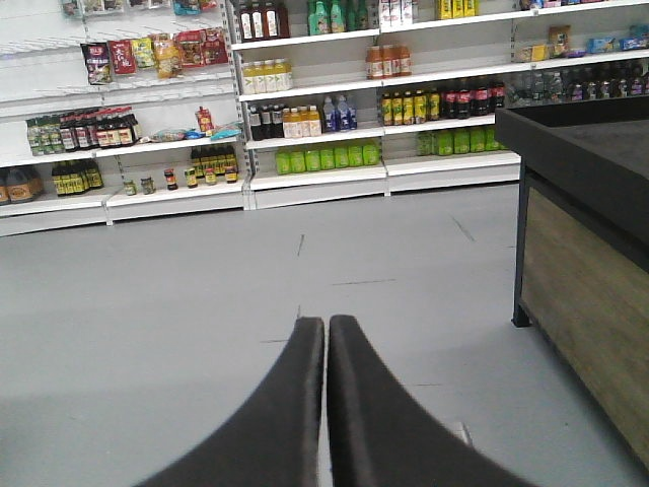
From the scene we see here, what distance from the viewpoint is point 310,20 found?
3.06 meters

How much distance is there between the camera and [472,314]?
189.2 cm

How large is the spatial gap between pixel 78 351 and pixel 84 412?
395mm

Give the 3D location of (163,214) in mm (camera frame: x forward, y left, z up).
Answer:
(3300, 1037, 95)

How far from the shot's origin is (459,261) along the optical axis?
230.8 centimetres

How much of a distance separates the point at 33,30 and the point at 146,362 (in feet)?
8.64

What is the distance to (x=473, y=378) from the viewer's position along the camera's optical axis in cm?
155.9

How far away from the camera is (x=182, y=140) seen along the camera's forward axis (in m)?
3.27

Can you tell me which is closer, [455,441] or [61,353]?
[455,441]

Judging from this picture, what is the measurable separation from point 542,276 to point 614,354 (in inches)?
14.87

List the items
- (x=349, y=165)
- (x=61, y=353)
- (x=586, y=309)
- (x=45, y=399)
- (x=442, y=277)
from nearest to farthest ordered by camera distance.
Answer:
(x=586, y=309) < (x=45, y=399) < (x=61, y=353) < (x=442, y=277) < (x=349, y=165)

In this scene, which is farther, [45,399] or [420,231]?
[420,231]

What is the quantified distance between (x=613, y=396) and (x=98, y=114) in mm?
3252

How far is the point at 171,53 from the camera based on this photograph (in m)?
3.34

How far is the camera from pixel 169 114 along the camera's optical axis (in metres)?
3.53

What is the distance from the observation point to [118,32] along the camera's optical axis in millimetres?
3326

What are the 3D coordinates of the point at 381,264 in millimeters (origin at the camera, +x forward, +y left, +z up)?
(2347, -280, -165)

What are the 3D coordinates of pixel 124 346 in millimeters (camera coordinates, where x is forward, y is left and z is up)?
(1916, 748, -445)

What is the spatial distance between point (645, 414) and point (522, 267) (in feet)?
2.14

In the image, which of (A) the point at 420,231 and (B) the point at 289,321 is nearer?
(B) the point at 289,321

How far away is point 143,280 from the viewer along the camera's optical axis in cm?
247.1

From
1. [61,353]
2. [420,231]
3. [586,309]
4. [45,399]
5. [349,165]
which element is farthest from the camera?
[349,165]

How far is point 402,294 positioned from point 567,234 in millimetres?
887
